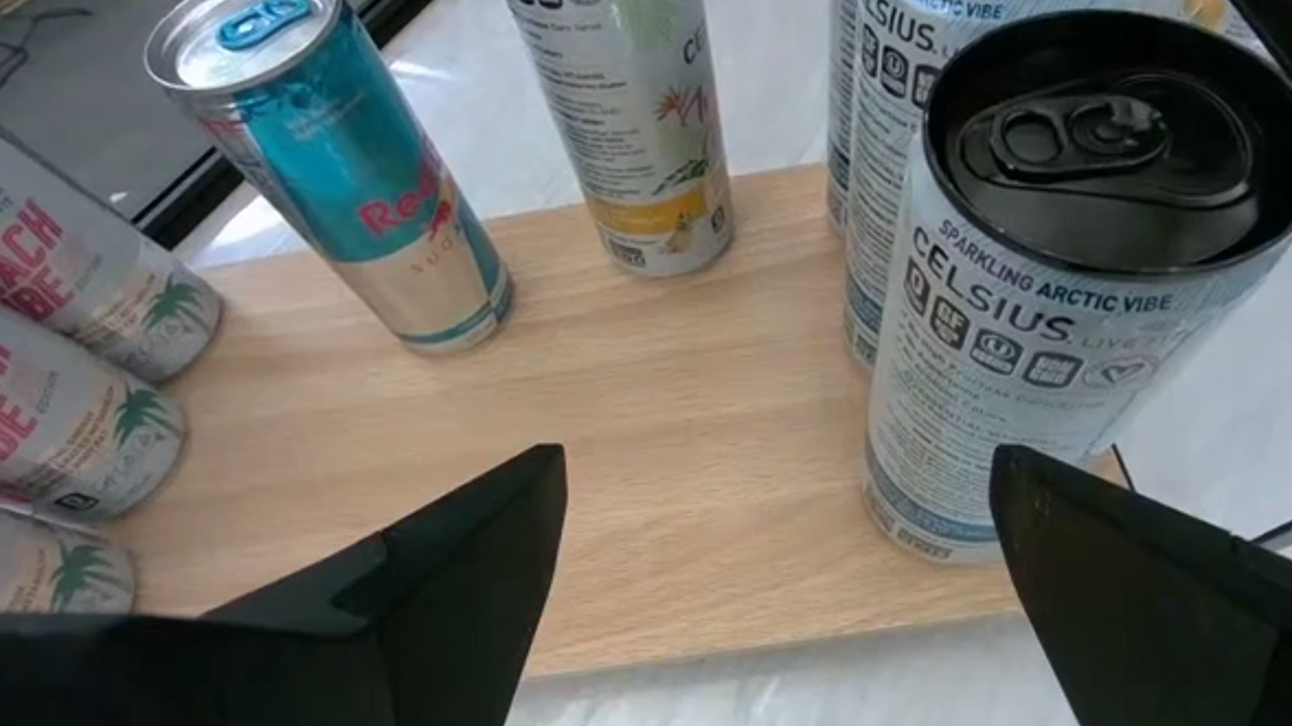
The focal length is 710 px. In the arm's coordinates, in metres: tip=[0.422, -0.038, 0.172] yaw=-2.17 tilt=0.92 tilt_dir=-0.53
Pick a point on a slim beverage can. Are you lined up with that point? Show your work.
Slim beverage can: pixel (1113, 169)
Where the gripper would land, going straight down: (780, 639)
Gap right in the picture ~ 0.051 m
Gap up in the picture ~ 0.035 m
Picture right, in the arm's axes = (cos(yaw), sin(yaw)) = (cos(-2.17), sin(-2.17)) = (-0.564, -0.826)
Picture up, in the arm's axes = (-sin(yaw), cos(yaw)) = (0.826, -0.564)
Move = gap right * picture right + gap up * picture up = 0.051 * (-0.564, -0.826) + 0.035 * (0.826, -0.564) = (0.000, -0.062) m
New position = tip + move = (0.422, -0.038) + (0.000, -0.062) = (0.422, -0.100) m
Length of the move = sqrt(0.000**2 + (-0.062)**2) = 0.062 m
Lined up (within 0.02 m)? 0.062 >= 0.02, so no
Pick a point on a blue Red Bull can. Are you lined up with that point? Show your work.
Blue Red Bull can: pixel (266, 64)
Where the gripper would land, going straight down: (780, 639)
Gap right in the picture ~ -0.124 m
Gap up in the picture ~ 0.115 m
Picture right, in the arm's axes = (cos(yaw), sin(yaw)) = (cos(-2.17), sin(-2.17)) = (-0.564, -0.826)
Picture up, in the arm's axes = (-sin(yaw), cos(yaw)) = (0.826, -0.564)
Move = gap right * picture right + gap up * picture up = -0.124 * (-0.564, -0.826) + 0.115 * (0.826, -0.564) = (0.165, 0.038) m
New position = tip + move = (0.422, -0.038) + (0.165, 0.038) = (0.587, 0.000) m
Length of the move = sqrt(0.165**2 + 0.038**2) = 0.169 m
Lined up (within 0.02 m)? 0.169 >= 0.02, so no
